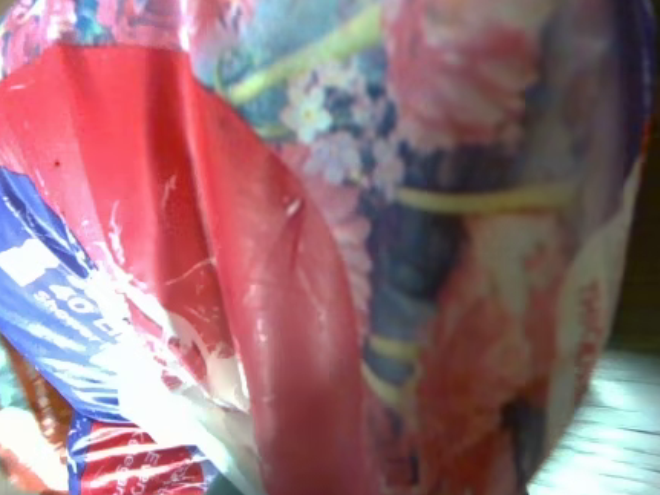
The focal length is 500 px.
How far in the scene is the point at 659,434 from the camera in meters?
0.088

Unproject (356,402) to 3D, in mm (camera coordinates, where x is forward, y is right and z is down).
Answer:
(55, 3, 17)

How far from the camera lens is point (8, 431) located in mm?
211

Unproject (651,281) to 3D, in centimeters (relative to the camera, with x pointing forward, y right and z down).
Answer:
(8.1, 5.2, 0.5)

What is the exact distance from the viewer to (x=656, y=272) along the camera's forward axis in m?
0.080

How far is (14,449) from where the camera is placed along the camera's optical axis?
21.6 centimetres

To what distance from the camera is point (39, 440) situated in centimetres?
21.0

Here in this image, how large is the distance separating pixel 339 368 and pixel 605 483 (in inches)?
2.92

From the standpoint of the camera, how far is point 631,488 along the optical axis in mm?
94

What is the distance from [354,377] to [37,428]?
0.207 meters

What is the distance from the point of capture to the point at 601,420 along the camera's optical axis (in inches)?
3.66

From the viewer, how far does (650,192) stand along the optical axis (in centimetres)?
7.7

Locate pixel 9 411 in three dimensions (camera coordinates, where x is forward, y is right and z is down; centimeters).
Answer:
(20.4, -13.3, 6.8)

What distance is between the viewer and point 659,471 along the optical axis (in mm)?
90
